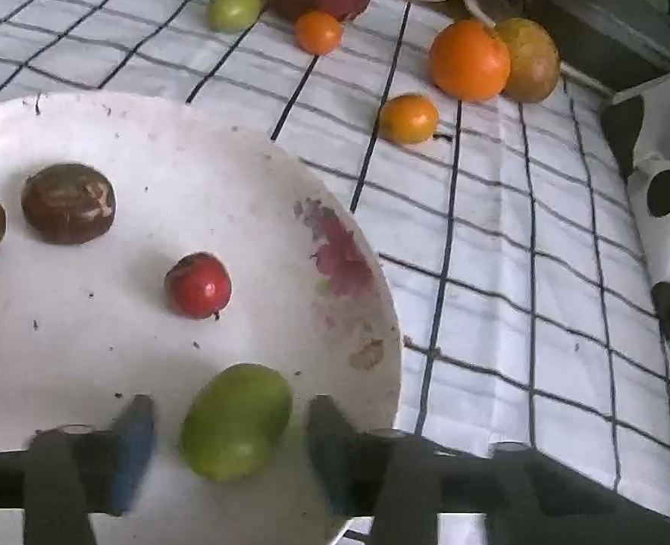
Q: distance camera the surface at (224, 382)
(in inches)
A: Roughly 6.3 inches.
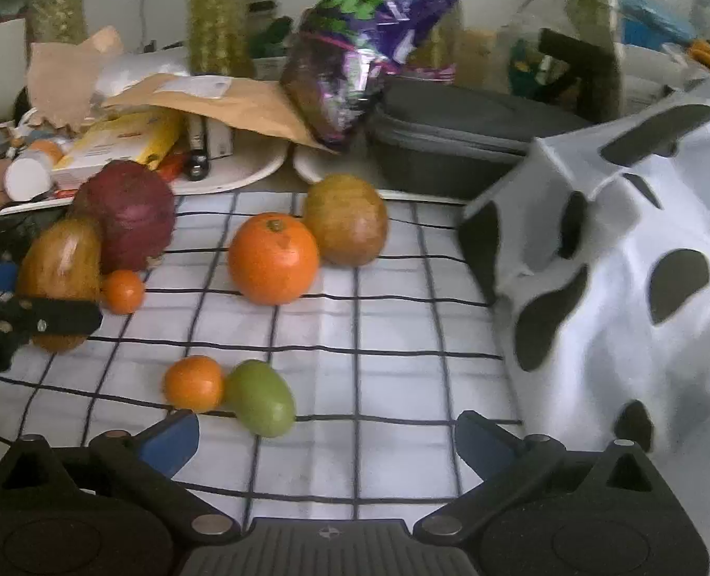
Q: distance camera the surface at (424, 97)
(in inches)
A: Roughly 11.0 inches.
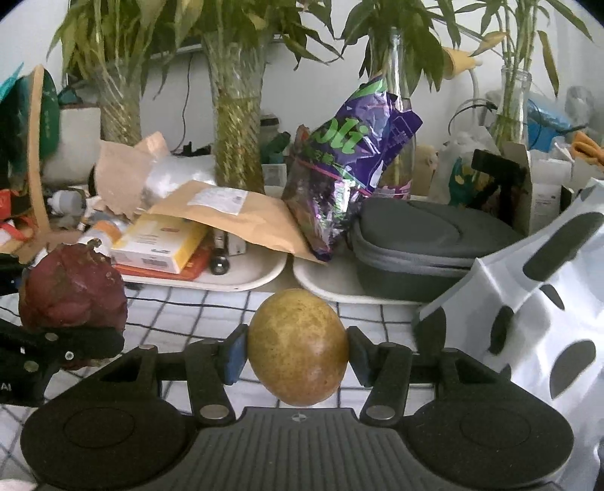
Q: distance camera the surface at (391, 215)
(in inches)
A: Roughly 11.4 inches.
